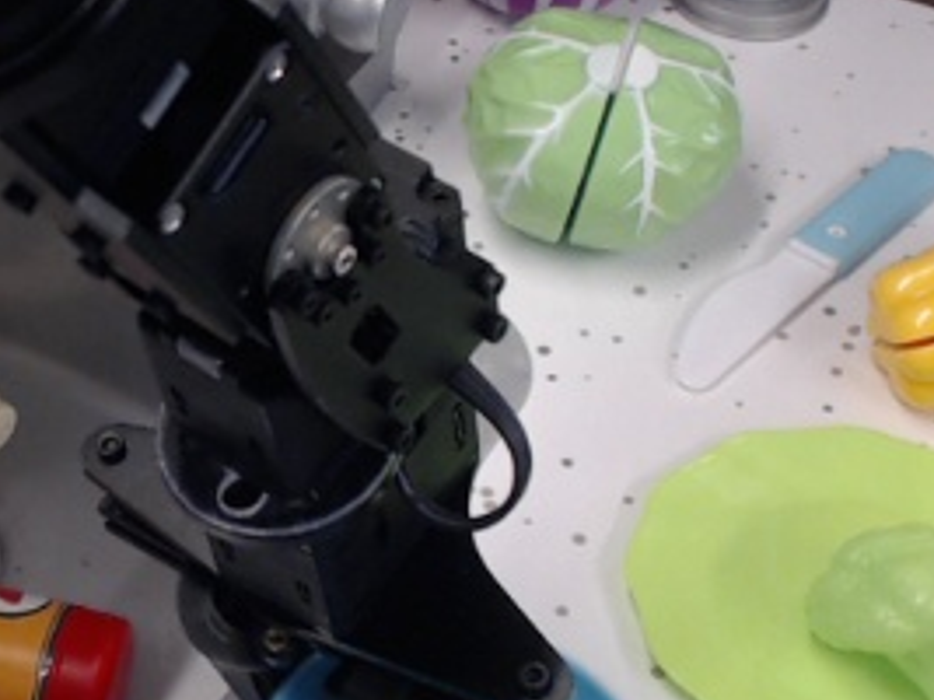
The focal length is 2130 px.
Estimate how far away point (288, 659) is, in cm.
42.9
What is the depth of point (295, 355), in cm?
28.5
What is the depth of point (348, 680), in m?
0.39
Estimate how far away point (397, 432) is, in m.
0.32
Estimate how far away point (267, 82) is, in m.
0.25
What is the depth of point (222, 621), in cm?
39.6
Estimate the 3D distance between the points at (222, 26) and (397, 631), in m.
0.15
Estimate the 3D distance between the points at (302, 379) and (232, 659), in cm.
12.4
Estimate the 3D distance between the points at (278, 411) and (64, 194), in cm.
7.5
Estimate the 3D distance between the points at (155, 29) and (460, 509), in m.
0.16
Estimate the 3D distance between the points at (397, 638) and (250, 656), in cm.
4.9
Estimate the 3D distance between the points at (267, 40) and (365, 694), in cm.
16.1
